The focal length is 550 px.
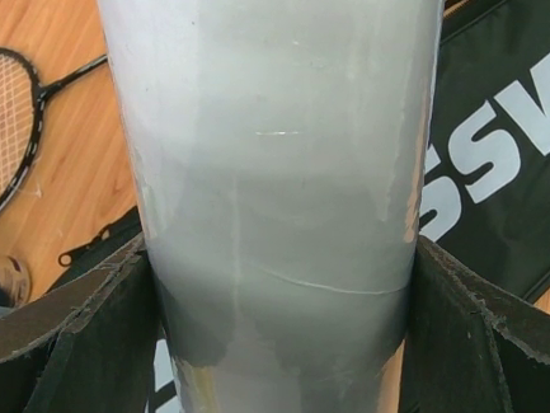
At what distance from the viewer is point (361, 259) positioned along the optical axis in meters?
0.103

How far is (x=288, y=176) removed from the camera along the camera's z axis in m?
0.091

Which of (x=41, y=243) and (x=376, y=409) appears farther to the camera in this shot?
(x=41, y=243)

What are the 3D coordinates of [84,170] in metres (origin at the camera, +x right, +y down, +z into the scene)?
(-0.152, -0.029, 0.443)

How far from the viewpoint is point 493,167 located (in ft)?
1.016

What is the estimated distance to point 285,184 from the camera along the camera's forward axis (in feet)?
0.303

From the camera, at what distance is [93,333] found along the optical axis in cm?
9.1

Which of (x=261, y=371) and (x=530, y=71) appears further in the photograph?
(x=530, y=71)

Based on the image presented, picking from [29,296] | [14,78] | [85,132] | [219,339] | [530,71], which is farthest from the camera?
[14,78]

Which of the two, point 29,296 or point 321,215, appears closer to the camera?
point 321,215

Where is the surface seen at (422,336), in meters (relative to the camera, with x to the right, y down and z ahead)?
(0.034, 0.030, 0.128)

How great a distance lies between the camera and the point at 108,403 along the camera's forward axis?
0.101 meters

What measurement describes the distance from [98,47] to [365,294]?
0.441 m

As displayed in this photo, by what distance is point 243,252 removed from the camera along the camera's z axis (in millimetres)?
100

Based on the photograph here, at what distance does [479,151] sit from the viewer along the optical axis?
31.6 cm

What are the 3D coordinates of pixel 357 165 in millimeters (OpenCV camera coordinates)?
(14, -7, 92)

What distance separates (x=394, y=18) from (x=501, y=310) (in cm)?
5.2

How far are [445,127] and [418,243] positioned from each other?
21.5 centimetres

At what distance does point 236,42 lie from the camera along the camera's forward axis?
0.081m

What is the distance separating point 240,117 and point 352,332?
0.051 metres

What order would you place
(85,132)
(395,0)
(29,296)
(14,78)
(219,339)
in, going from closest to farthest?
1. (395,0)
2. (219,339)
3. (29,296)
4. (85,132)
5. (14,78)

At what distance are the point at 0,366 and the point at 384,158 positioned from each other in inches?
2.54

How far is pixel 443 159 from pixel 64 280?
0.269 metres
